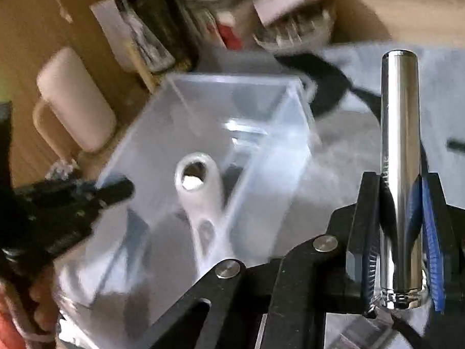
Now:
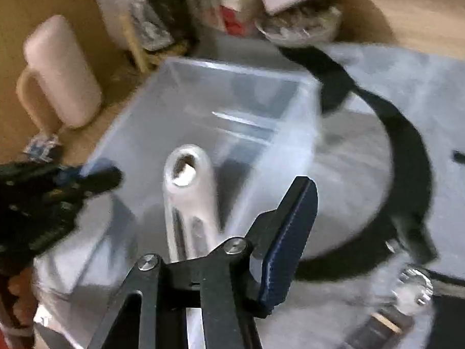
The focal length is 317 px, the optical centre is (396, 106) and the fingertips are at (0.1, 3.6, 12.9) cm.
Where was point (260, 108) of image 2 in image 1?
[260, 115]
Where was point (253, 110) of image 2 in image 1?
[253, 118]
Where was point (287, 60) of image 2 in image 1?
[284, 67]
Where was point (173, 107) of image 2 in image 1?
[178, 121]
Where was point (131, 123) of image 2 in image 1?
[139, 138]
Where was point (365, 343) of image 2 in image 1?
[361, 335]
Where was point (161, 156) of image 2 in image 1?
[169, 166]
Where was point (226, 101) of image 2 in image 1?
[227, 111]
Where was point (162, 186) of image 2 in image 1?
[174, 193]
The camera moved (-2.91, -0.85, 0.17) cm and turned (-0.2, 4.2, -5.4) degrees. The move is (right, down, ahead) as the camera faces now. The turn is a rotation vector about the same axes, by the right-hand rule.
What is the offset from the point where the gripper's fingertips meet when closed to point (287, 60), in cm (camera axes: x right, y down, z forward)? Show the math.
Same point in image 1: (284, 67)
Lens distortion: small
Without the rotation = (284, 67) rotated by (0.2, -4.2, 5.4) degrees = (261, 53)
Shift in x = 261 − 287 = -26 px
Pixels from centre = 261 − 396 = -135 px
Depth = (focal length × move right − pixels from centre × move ahead) ÷ shift = (317 × (-2.91) − (-135) × 0.17) ÷ (-26) = (-922.47 − (-22.95)) ÷ (-26) = -899.52 ÷ (-26) = 34.6 cm
Right of the camera ≈ -12.6 cm
Down from the camera ≈ -5.3 cm
From the fingertips = (right, down, depth) − fingertips = (-12.6, -5.3, 34.6) − (0.1, 3.6, 12.9) = (-12.7, -8.9, 21.7) cm
Between the fingers? no
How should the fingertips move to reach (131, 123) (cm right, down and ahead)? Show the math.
Same point in image 1: (139, 138)
Lens distortion: too large to triangulate
Estimated depth ≈ 20.2 cm
Right of the camera ≈ -23.0 cm
Down from the camera ≈ 1.4 cm
From the fingertips = (right, down, depth) − fingertips = (-23.0, 1.4, 20.2) − (0.1, 3.6, 12.9) = (-23.1, -2.2, 7.3) cm
Between the fingers? no
